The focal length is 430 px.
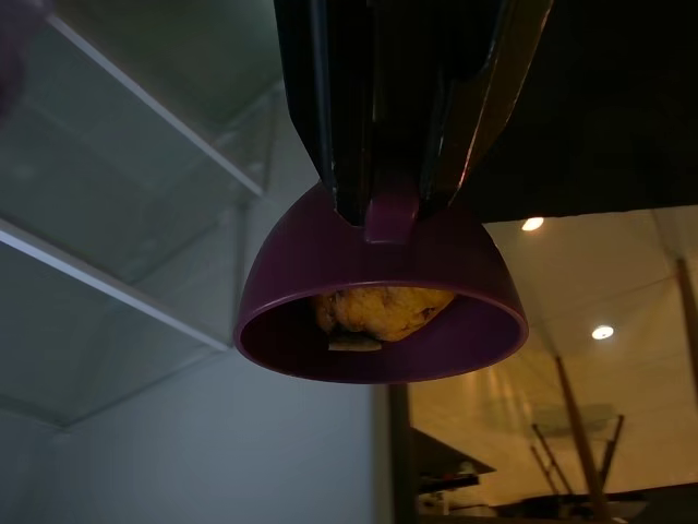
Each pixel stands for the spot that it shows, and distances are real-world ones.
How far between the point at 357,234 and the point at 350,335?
69mm

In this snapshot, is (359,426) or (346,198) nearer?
(346,198)

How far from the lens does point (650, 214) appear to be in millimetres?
1053

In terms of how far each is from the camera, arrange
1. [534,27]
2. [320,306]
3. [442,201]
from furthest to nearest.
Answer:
1. [320,306]
2. [442,201]
3. [534,27]

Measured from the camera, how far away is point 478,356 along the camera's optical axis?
0.154 meters

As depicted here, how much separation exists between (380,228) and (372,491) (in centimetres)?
17.5

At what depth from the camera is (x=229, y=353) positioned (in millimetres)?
347

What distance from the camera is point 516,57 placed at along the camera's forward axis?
0.062 meters

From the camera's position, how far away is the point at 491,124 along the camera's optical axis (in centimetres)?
6.9

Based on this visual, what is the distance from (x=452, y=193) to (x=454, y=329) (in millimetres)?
92

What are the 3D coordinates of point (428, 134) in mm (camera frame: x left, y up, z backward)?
(-13, 23, -73)

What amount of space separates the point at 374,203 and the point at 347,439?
0.192m

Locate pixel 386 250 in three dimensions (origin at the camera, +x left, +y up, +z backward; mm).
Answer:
(-8, 4, -90)

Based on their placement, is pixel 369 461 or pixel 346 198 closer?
pixel 346 198

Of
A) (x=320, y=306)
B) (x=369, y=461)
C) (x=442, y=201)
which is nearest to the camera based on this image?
(x=442, y=201)

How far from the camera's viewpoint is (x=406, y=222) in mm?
84

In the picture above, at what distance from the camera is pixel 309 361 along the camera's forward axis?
17.2 centimetres

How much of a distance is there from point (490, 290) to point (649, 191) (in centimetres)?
109.2

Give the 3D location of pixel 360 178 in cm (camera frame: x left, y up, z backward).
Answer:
(-0.2, 1.6, -7.5)

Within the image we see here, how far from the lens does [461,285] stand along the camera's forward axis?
9.1cm

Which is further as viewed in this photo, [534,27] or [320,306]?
[320,306]

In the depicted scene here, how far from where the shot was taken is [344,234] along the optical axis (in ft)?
0.317
